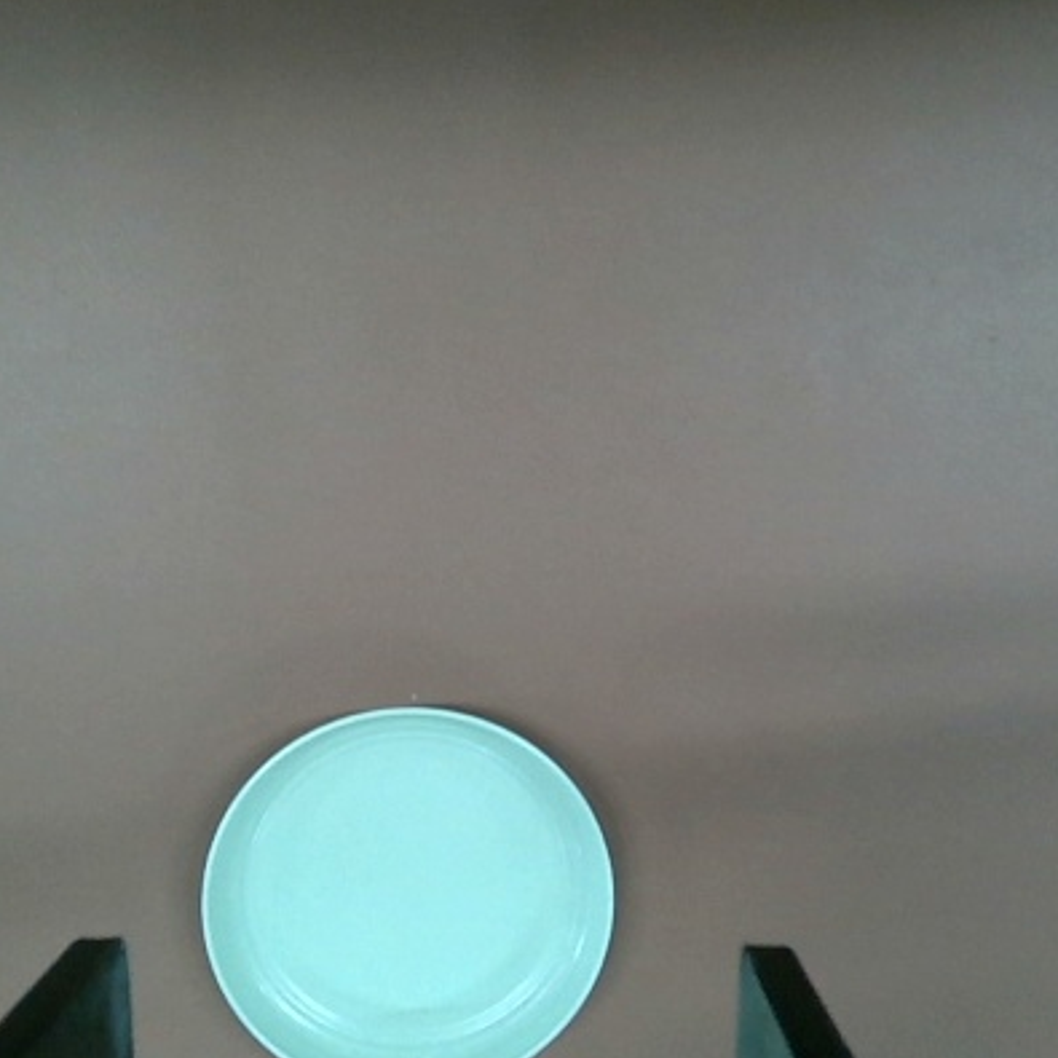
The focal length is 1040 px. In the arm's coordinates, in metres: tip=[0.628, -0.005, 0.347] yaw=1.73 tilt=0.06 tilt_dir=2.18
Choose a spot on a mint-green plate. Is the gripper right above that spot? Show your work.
Mint-green plate: at (405, 901)
Where the gripper would land: (444, 650)
Offset right in the image ≈ -0.021 m
Offset up in the image ≈ -0.127 m
Image right, in the arm's axes = (cos(yaw), sin(yaw)) = (cos(1.73), sin(1.73)) = (-0.159, 0.987)
Image up, in the arm's axes = (-sin(yaw), cos(yaw)) = (-0.987, -0.159)
Move = offset right * image right + offset up * image up = -0.021 * (-0.159, 0.987) + (-0.127) * (-0.987, -0.159) = (0.129, -0.001) m
New position = tip + move = (0.628, -0.005) + (0.129, -0.001) = (0.757, -0.006) m
Distance to move = sqrt(0.129^2 + (-0.001)^2) = 0.129 m
Lined up (within 0.02 m)? 0.129 >= 0.02, so no
